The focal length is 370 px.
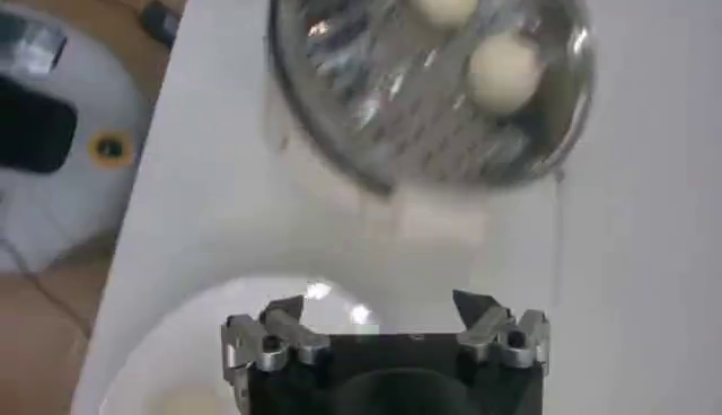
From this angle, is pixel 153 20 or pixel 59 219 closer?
pixel 59 219

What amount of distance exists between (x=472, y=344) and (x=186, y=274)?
1.140 feet

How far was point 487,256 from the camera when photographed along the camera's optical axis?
529 mm

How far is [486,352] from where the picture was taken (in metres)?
0.128

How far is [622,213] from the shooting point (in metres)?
0.522

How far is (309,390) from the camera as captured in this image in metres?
0.110

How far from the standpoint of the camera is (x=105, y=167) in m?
0.796

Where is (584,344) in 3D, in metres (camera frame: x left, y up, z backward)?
(-0.314, -0.187, -0.517)

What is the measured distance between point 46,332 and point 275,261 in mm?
900

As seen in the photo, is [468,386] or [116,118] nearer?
[468,386]

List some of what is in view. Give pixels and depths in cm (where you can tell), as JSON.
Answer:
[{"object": "steamer", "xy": [340, 114]}, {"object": "plate", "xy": [169, 337], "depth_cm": 35.7}]

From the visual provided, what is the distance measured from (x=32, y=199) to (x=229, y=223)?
0.631 metres

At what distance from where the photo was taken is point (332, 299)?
1.390 ft

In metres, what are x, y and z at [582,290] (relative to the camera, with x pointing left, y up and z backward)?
(-0.321, -0.114, -0.534)

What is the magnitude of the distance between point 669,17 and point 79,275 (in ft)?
4.484

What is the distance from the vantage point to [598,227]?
531 millimetres

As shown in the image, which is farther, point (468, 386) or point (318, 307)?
point (318, 307)

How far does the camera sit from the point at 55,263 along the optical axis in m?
0.817
